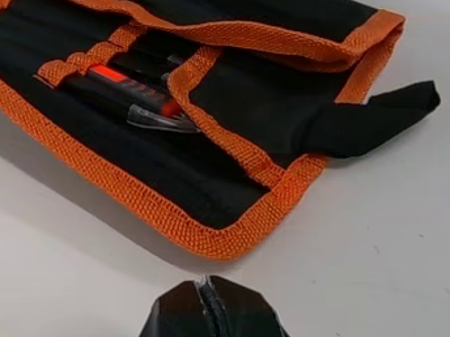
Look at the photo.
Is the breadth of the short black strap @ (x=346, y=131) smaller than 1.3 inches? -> yes
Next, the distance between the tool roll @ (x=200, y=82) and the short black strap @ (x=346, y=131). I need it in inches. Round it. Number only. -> 2
